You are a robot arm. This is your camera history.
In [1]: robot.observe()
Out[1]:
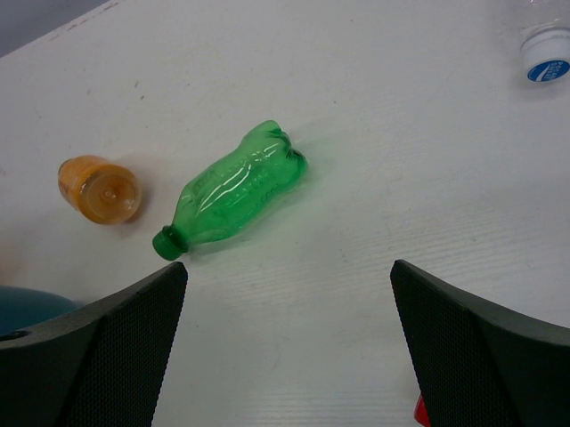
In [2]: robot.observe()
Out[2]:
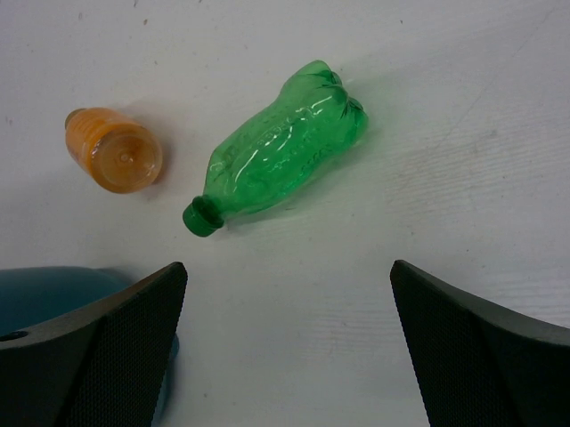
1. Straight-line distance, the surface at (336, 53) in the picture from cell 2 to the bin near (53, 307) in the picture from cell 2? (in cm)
29.3 centimeters
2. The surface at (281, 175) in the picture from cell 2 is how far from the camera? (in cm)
25.0 centimeters
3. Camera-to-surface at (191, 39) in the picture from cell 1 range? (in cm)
43.8 centimeters
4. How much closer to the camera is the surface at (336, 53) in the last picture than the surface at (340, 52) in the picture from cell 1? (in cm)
8.5 centimeters
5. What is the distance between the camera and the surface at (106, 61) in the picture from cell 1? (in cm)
49.2 centimeters
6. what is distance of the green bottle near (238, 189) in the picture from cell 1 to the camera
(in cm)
30.2 centimeters
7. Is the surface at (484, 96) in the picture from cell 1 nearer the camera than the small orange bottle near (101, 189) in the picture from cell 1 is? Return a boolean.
true
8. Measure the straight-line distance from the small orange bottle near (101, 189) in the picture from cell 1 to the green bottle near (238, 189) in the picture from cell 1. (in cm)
14.9 centimeters
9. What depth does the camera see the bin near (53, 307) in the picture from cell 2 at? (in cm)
26.9 centimeters
